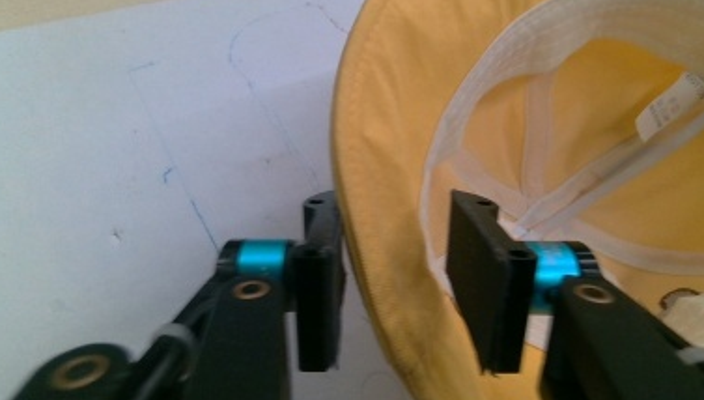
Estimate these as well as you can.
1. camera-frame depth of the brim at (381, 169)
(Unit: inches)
Approx. 4.1 in.
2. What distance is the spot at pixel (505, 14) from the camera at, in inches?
Approx. 5.4 in.
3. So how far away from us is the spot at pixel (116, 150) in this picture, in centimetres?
Approx. 18.9 cm.
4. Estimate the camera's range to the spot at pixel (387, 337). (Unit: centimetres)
Approx. 9.0 cm.
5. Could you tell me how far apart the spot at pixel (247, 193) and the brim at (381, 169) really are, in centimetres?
Approx. 10.3 cm.
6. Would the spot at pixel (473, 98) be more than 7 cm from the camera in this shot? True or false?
True.
